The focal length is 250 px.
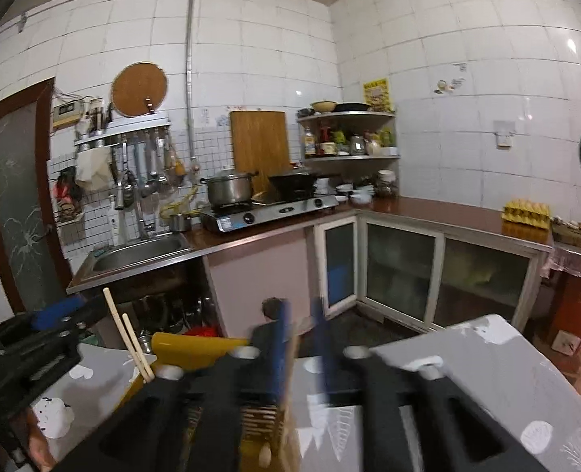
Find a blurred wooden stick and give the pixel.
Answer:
(289, 379)

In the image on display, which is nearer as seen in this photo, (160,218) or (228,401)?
(228,401)

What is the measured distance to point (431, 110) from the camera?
1356 mm

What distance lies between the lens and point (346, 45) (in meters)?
1.724

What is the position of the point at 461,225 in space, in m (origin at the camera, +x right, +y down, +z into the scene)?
(0.777, -0.052, 0.942)

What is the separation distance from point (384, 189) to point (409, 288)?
2.599 feet

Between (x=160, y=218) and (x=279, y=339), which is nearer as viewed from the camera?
(x=279, y=339)

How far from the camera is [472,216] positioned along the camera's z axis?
1.070m

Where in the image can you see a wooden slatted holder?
[258,422]

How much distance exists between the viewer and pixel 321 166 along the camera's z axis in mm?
1912

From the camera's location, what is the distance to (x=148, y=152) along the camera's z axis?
1.192 metres

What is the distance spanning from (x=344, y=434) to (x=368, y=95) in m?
2.143

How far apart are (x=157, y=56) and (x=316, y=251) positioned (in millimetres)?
1581

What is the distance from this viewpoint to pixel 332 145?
67.13 inches

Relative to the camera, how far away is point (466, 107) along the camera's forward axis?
3.731 ft

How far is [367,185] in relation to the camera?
5.978ft

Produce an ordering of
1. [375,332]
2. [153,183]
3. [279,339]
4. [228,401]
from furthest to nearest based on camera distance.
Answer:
[375,332] > [153,183] > [279,339] > [228,401]

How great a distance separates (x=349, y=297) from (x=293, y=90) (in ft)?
5.204

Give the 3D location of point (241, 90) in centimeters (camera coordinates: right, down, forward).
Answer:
(-34.5, -99.3, 147.2)
